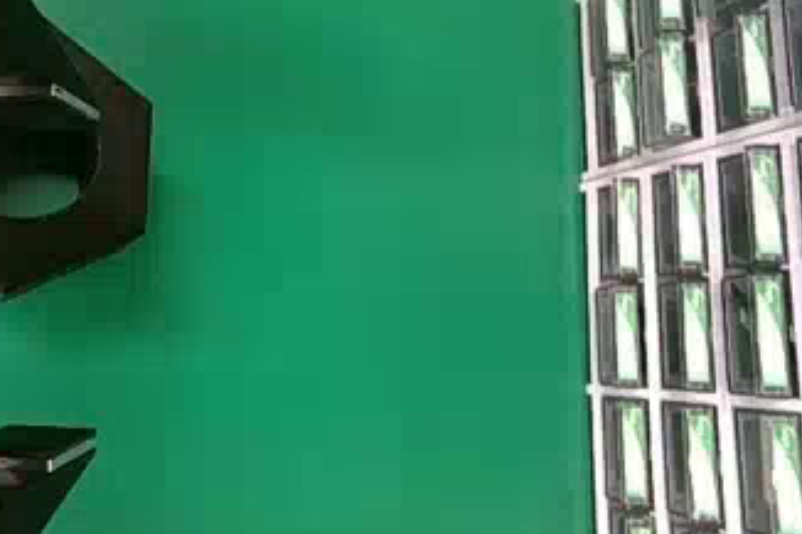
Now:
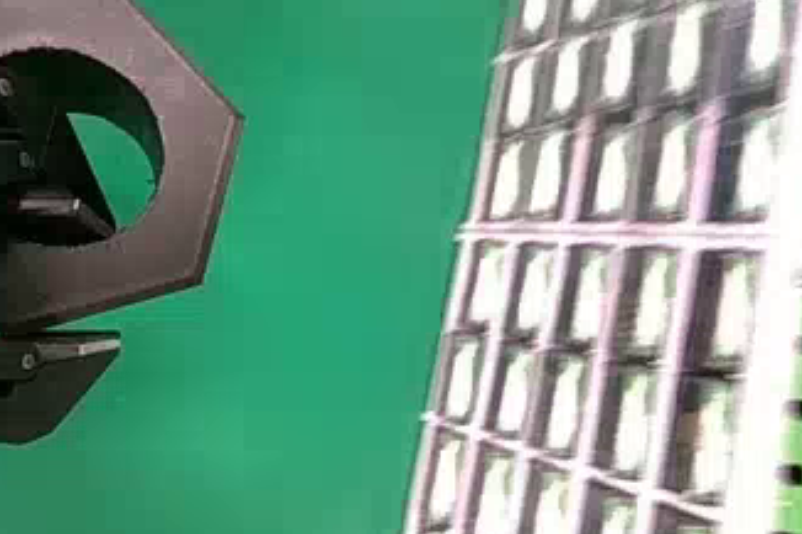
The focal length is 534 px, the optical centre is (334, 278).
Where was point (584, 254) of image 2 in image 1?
[740, 164]
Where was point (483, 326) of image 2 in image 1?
[636, 272]
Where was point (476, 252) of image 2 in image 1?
[604, 198]
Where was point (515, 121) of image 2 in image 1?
[617, 48]
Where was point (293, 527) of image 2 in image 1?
[472, 530]
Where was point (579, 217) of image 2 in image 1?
[723, 127]
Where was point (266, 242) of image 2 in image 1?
[384, 223]
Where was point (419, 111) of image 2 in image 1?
[508, 66]
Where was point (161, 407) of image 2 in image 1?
[311, 409]
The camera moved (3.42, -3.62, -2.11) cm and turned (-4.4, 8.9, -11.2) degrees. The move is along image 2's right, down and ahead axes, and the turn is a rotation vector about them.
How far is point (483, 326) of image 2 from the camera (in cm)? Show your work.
Same point in image 1: (636, 272)
Lens distortion: small
Without the rotation = (636, 272) rotated by (4.4, -8.9, 11.2) degrees = (535, 280)
Parallax in x = 535 - 483 = 52 px
Pixels from centre = 535 - 334 = 201 px
Depth = (focal length × move right - pixels from centre × move ahead) / parallax = (534 × 3.42 - 201 × (-2.11)) / 52 = (1826.28 - (-424.11)) / 52 = 2250.39 / 52 = 43.3 cm
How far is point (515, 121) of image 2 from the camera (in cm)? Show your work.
Same point in image 1: (617, 48)
Lens distortion: small
Without the rotation = (617, 48) rotated by (4.4, -8.9, 11.2) degrees = (566, 67)
Parallax in y = 67 - 121 = -54 px
Pixels from centre = 67 - 278 = -211 px
Depth = (focal length × move down - pixels from centre × move ahead) / parallax = (534 × (-3.62) - (-211) × (-2.11)) / (-54) = (-1933.08 - 445.21) / (-54) = -2378.29 / (-54) = 44.0 cm
